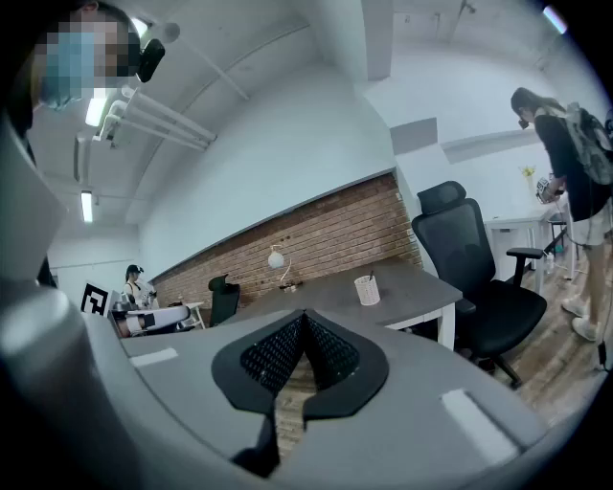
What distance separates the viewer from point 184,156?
5.742 feet

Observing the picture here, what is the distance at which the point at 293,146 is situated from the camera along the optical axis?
1.16 meters

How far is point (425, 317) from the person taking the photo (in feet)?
1.08

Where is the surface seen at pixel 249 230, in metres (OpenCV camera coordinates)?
(-0.622, -0.097, 1.491)

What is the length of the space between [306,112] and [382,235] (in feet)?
4.35

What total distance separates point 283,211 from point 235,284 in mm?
896

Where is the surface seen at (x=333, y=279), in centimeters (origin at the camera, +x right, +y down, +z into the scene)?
(19.7, 30.5, 104.6)

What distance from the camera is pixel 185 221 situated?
1.71m

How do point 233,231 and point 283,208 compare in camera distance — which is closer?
point 283,208

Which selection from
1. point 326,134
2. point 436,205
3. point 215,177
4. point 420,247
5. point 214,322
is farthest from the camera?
point 215,177

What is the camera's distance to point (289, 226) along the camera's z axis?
1342mm

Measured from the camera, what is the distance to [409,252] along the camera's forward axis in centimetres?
102.3

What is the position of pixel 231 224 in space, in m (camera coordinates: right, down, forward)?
(-0.794, -0.154, 1.404)

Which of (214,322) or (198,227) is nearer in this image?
(214,322)

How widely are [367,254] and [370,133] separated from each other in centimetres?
98.8

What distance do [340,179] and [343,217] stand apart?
0.32 meters

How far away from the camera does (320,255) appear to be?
49.64 inches

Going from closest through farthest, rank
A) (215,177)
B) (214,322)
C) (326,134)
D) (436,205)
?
(436,205), (326,134), (214,322), (215,177)

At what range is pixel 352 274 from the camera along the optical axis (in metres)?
1.02

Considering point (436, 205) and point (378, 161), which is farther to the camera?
point (378, 161)

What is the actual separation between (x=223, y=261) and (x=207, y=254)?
0.35m

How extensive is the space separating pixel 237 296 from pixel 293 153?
1431 mm

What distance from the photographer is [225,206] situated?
1.42 metres
